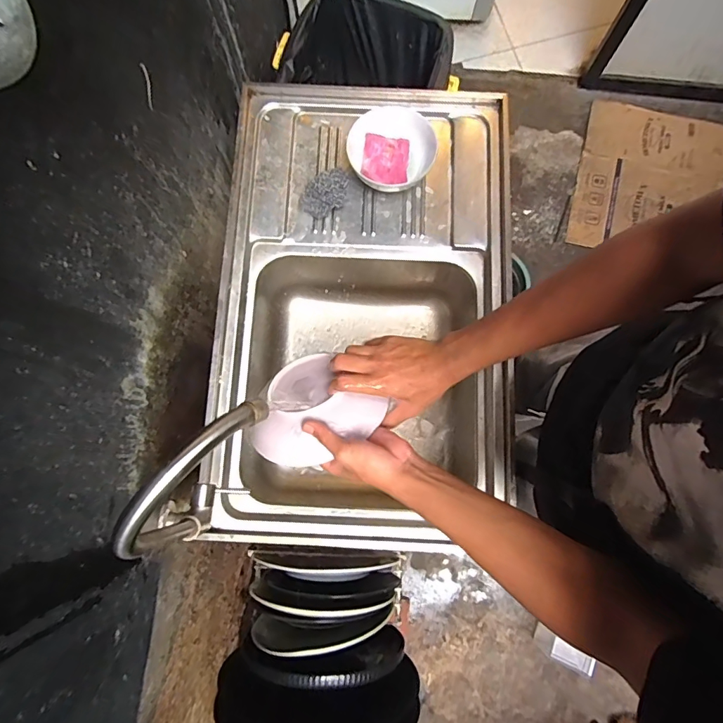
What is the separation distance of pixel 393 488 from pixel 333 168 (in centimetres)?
56.8

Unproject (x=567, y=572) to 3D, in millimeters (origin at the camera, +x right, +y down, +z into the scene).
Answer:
(182, 187, 389)

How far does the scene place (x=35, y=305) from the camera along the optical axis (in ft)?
1.28

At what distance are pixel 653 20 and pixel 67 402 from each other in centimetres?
197.0

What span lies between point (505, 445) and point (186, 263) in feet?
1.90

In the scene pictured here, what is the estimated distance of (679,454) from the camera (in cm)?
29.5

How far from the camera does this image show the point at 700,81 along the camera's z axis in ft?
5.34

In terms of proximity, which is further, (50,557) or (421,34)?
(421,34)

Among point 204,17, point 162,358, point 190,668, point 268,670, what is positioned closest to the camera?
point 268,670

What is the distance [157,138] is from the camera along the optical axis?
1.929 feet

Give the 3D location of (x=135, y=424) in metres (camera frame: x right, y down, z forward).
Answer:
(-0.297, 0.083, 0.575)

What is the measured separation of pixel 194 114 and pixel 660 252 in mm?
685

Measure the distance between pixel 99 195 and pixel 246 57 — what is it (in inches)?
25.32

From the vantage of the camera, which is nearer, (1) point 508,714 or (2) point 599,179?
(1) point 508,714

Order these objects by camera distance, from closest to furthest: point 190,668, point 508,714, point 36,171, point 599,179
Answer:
point 36,171, point 190,668, point 508,714, point 599,179

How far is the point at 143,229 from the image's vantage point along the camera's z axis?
56.5 cm

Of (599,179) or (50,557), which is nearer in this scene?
(50,557)

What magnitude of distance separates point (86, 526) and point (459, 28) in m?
2.00

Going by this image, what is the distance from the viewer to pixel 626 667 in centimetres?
33.1

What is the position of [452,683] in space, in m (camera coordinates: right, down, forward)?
(0.265, 0.944, 1.281)

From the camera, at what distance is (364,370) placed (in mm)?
522

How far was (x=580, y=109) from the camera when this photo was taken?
5.358 ft

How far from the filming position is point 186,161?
0.68 metres
